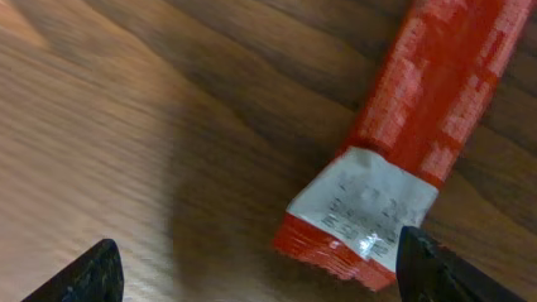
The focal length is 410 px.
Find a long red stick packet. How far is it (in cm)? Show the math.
Position in the image: (370, 196)
Endpoints: (391, 49), (488, 101)
Size in the image = √((488 - 391)² + (101 - 49)²) = 110 px
Real size ≈ 2.7 cm
Distance = focal length · real size / size in the image = 410 · 2.7 / 110 = 10.1 cm
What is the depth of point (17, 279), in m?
0.124
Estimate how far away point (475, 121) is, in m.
0.103
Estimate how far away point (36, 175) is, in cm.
12.7
